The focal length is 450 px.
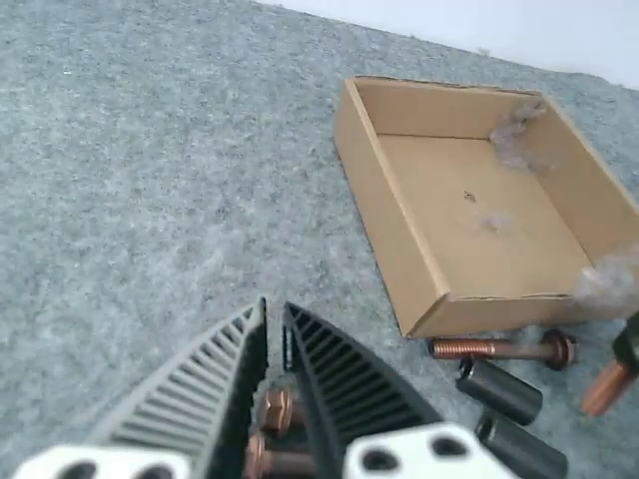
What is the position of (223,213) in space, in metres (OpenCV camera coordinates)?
(-0.050, -0.015, 0.235)

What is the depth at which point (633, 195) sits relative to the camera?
0.320m

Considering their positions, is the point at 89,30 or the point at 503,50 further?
the point at 503,50

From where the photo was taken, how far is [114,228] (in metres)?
0.217

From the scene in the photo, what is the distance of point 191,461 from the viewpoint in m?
0.069

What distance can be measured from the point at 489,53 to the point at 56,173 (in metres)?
0.394

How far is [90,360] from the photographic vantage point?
0.178m

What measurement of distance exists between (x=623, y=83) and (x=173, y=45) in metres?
0.436

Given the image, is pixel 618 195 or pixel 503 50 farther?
pixel 503 50

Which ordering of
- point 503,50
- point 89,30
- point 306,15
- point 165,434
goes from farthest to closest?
1. point 503,50
2. point 306,15
3. point 89,30
4. point 165,434

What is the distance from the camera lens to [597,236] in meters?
0.281

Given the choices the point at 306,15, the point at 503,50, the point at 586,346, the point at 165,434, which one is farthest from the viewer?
the point at 503,50

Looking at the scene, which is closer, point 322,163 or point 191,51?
point 322,163

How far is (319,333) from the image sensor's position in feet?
0.350

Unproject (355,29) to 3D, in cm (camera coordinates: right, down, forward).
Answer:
(3.2, -17.9, 38.0)

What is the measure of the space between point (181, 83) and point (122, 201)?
0.348 ft

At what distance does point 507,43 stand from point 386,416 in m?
0.448

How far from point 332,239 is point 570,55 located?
14.20 inches

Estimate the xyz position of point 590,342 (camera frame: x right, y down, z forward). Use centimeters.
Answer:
(13.9, 5.1, 23.1)

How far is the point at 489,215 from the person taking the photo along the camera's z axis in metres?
0.275

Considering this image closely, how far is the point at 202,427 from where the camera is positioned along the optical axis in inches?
3.08

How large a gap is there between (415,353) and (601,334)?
10.7cm

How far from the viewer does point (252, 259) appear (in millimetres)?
220
